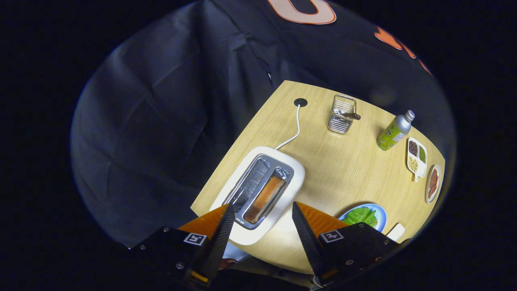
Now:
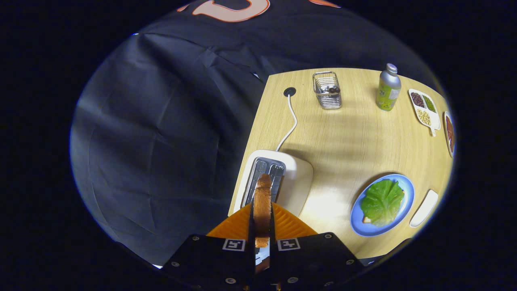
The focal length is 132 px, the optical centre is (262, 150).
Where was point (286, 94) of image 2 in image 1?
[296, 103]
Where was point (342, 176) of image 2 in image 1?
[327, 195]
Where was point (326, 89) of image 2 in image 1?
[339, 113]
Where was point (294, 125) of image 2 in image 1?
[295, 134]
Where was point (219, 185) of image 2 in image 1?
[186, 172]
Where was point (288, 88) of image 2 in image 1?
[300, 99]
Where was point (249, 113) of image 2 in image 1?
[245, 108]
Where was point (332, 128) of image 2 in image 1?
[331, 149]
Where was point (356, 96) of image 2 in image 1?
[361, 128]
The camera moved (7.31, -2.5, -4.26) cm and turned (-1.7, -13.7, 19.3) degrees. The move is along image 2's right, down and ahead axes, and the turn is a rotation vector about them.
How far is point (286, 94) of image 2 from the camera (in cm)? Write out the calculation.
Match in image 1: (296, 103)
Lens distortion: too large to triangulate
Estimated depth ≈ 51.1 cm
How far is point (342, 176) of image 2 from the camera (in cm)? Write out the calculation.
Match in image 1: (327, 195)
Lens distortion: too large to triangulate
Estimated depth ≈ 32.2 cm
